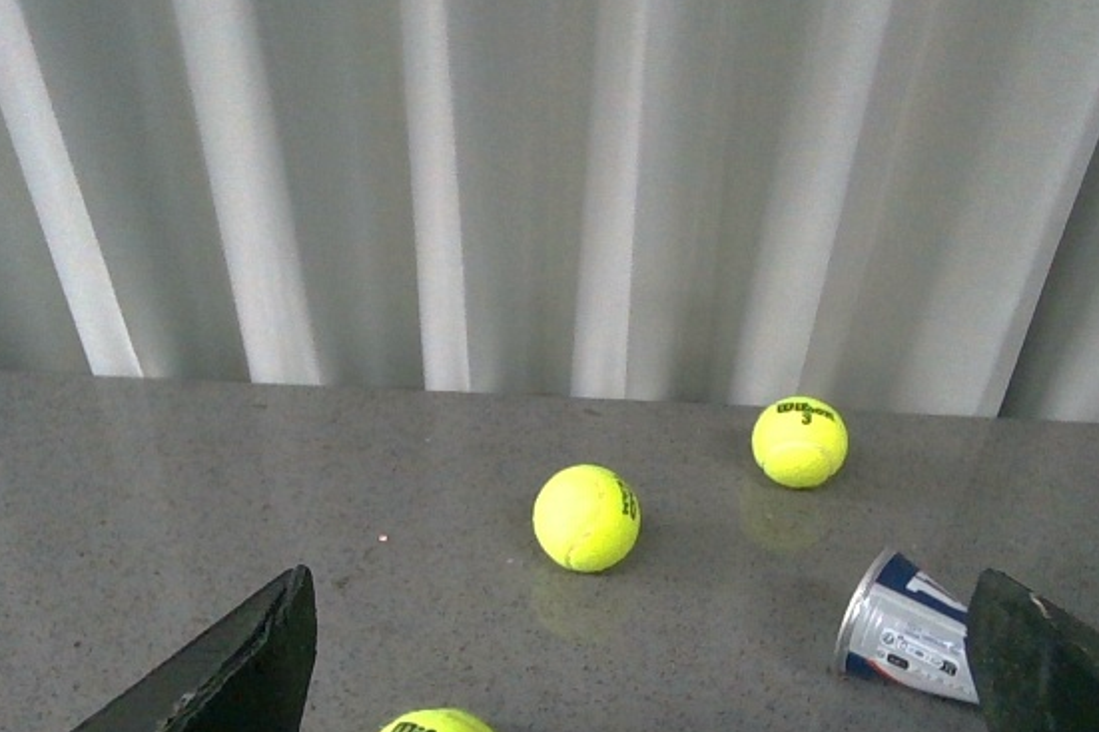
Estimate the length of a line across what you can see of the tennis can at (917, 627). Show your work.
True size: about 5.9 cm
Edges: (903, 685), (930, 577)
Size in pixels = sqrt((930 - 903)^2 + (685 - 577)^2) = 111 px
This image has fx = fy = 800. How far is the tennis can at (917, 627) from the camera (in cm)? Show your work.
Distance from the camera = focal length * true size / size in pixels = 800 * 5.9 / 111 = 42.5 cm
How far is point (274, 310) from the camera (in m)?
0.665
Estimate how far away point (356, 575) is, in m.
0.494
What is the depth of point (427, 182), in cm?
60.5
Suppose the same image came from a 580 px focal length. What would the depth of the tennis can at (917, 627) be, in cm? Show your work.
Distance from the camera = focal length * true size / size in pixels = 580 * 5.9 / 111 = 30.8 cm
